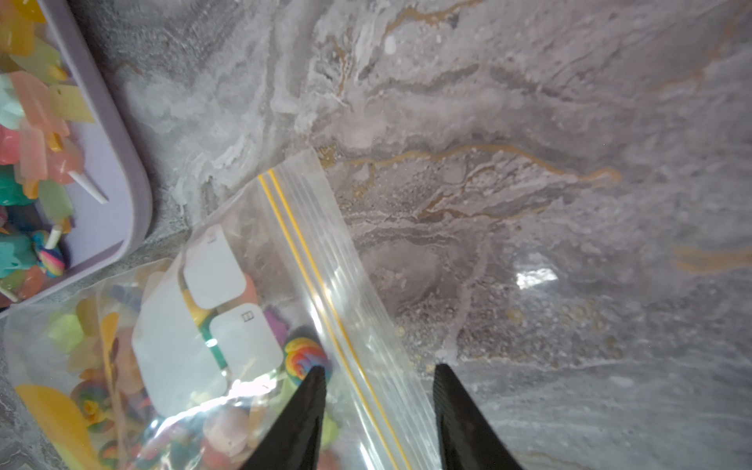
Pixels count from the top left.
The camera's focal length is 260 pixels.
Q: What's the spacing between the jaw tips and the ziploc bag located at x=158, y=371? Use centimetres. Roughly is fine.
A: 8 cm
